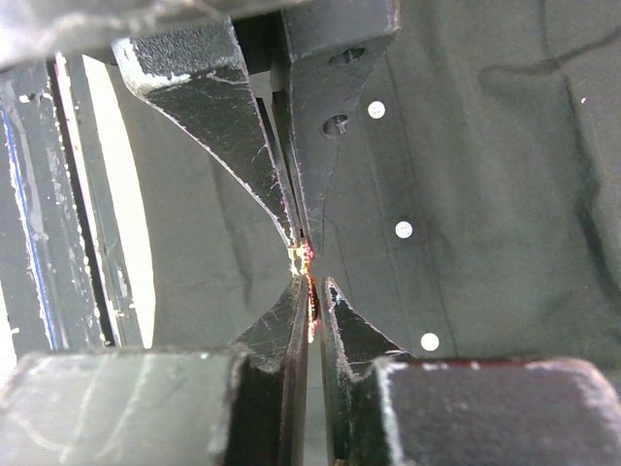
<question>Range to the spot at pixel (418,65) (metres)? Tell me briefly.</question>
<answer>About 0.263 m from the camera.</answer>
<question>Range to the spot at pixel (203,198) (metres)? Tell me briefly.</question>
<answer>About 0.315 m from the camera.</answer>
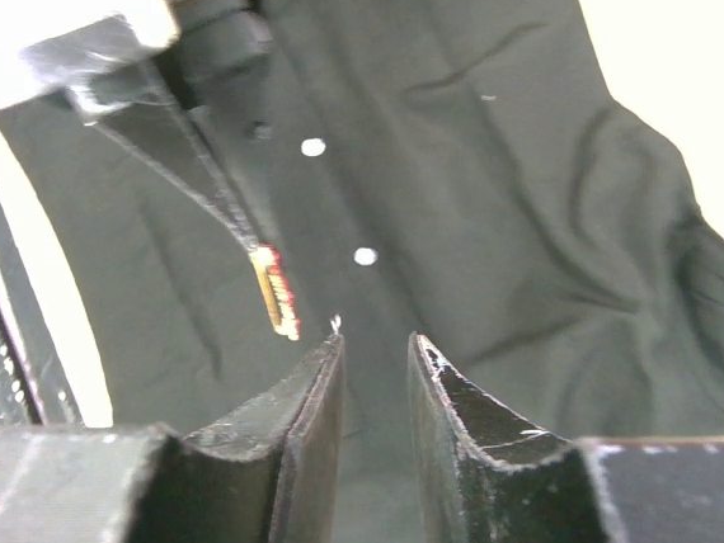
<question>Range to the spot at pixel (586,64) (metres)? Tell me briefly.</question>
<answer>About 0.323 m from the camera.</answer>
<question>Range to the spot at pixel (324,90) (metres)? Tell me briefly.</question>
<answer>About 0.363 m from the camera.</answer>
